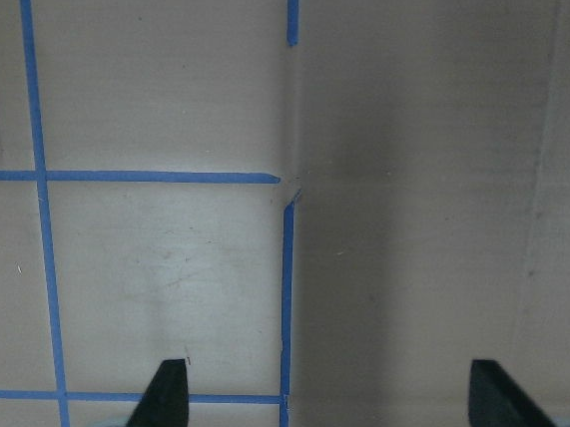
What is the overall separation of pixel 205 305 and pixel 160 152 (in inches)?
6.24

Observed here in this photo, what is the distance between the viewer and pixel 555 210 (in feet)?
1.485

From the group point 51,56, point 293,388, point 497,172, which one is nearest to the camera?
point 51,56

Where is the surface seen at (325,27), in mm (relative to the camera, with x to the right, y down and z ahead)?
(36, -162, 410)

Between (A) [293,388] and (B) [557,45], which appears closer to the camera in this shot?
(B) [557,45]

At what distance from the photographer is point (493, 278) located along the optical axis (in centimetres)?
46.8

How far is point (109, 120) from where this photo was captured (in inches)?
16.81

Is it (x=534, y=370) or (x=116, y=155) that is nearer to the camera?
(x=116, y=155)

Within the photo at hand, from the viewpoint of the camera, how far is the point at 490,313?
47.8 centimetres

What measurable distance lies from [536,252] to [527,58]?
0.187 metres

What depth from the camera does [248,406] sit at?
49.9 cm

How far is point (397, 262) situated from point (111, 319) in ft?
0.967

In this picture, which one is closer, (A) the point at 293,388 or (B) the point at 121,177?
(B) the point at 121,177

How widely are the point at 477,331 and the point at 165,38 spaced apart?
0.418 metres

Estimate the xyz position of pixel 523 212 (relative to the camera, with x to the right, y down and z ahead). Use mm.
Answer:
(231, -1, 452)

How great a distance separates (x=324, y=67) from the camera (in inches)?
16.44

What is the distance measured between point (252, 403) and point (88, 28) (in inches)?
15.76

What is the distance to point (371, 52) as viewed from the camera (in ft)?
1.361

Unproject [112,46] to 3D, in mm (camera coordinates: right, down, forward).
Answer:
(-152, -147, 412)

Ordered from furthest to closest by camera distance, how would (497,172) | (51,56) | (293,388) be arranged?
(293,388) > (497,172) > (51,56)

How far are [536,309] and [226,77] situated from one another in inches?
15.25

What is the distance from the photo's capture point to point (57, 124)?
42.7 cm

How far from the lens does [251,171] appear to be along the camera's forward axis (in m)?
0.439
